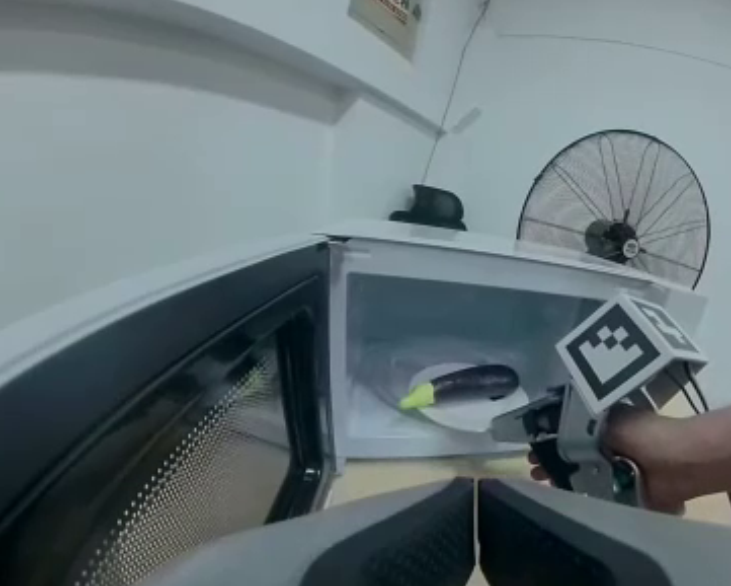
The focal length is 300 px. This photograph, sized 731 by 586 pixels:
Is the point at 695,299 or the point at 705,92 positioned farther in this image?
the point at 705,92

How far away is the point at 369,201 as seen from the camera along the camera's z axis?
54.70 inches

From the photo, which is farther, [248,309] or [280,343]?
[280,343]

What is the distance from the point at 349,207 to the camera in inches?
51.96

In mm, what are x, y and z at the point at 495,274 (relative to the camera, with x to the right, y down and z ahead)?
(114, -18, 257)

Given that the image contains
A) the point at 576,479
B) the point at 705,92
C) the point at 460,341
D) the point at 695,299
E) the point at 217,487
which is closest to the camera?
the point at 217,487

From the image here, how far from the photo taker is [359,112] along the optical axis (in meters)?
1.188

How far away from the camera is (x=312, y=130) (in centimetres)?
115.1

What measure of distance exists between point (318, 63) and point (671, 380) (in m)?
1.208

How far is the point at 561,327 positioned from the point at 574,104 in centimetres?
152.0

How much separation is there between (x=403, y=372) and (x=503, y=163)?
4.846 feet

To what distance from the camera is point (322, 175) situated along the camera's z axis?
1249 millimetres

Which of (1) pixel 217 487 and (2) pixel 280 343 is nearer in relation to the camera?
(1) pixel 217 487

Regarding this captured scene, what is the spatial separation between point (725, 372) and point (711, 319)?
32.4cm

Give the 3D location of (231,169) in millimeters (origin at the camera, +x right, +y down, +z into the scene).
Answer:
(-428, -382, 970)

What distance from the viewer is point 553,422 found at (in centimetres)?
19.3

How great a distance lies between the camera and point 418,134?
1.494 m

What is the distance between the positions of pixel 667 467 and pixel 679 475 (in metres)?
0.011

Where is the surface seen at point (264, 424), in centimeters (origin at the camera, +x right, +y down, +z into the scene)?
(-6.9, 8.2, 19.5)

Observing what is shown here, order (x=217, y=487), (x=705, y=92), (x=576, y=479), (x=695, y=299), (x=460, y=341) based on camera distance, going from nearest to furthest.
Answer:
1. (x=217, y=487)
2. (x=576, y=479)
3. (x=695, y=299)
4. (x=460, y=341)
5. (x=705, y=92)

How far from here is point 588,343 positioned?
0.563 feet

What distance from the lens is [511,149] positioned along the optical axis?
1444 millimetres

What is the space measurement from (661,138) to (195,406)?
183.9 cm
